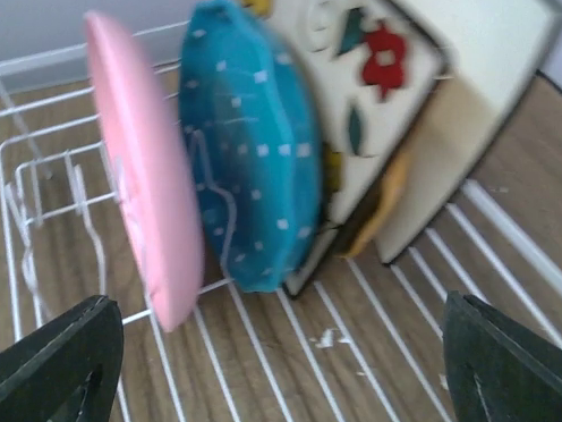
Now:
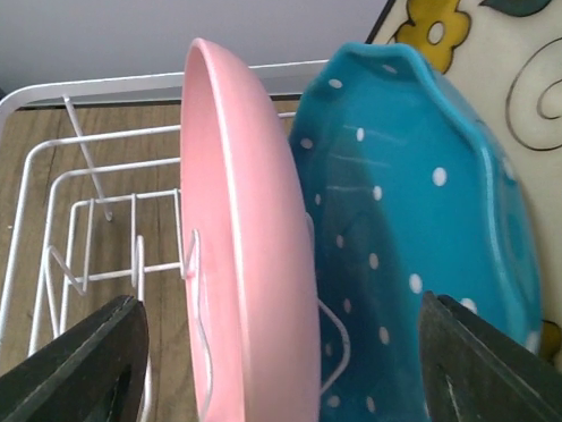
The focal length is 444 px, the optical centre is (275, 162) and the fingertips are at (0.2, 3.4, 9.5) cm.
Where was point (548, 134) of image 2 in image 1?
[320, 40]
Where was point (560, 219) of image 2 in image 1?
[332, 89]
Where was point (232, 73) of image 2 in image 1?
[119, 37]
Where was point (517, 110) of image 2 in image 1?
[304, 30]
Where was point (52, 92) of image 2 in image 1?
out of view
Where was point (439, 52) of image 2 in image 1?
[264, 0]
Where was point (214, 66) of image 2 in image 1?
[105, 33]
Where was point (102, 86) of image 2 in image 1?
[21, 65]
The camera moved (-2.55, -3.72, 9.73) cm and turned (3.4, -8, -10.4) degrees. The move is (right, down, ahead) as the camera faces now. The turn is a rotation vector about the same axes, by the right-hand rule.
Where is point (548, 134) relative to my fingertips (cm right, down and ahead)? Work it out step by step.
Same point in image 1: (320, 40)
Lens distortion: small
Without the rotation = (320, 40) rotated by (-3.4, 8, 10.4) degrees = (402, 81)
Disparity in x = 402 - 548 = -146 px
Pixels from centre = 402 - 275 = 127 px
Depth = (focal length * move right - pixels from centre * move ahead) / disparity = (444 * (-2.55) - 127 * 9.73) / (-146) = (-1132.2 - 1235.71) / (-146) = -2367.91 / (-146) = 16.2 cm
Right of the camera = (x - centre x) * depth / focal length = (548 - 275) * 16.2 / 444 = 10.0 cm
Down from the camera = (y - centre y) * depth / focal length = (134 - 162) * 16.2 / 444 = -1.0 cm
Offset = (right, down, depth) - fingertips = (10.0, -1.0, 16.2) - (0.2, 3.4, 9.5) = (9.8, -4.4, 6.7) cm
Would closing now pinch that exact spot? no
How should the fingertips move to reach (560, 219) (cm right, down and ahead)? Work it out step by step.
Same point in image 1: (332, 89)
Lens distortion: small
Without the rotation = (332, 89) rotated by (-3.4, 8, 10.4) degrees = (406, 131)
Disparity in x = 406 - 560 = -154 px
Pixels from centre = 406 - 275 = 131 px
Depth = (focal length * move right - pixels from centre * move ahead) / disparity = (444 * (-2.55) - 131 * 9.73) / (-154) = (-1132.2 - 1274.63) / (-154) = -2406.83 / (-154) = 15.6 cm
Right of the camera ≈ 10.2 cm
Down from the camera ≈ 2.0 cm
Offset = (right, down, depth) - fingertips = (10.2, 2.0, 15.6) - (0.2, 3.4, 9.5) = (10.0, -1.4, 6.1) cm
Would closing now pinch that exact spot? no
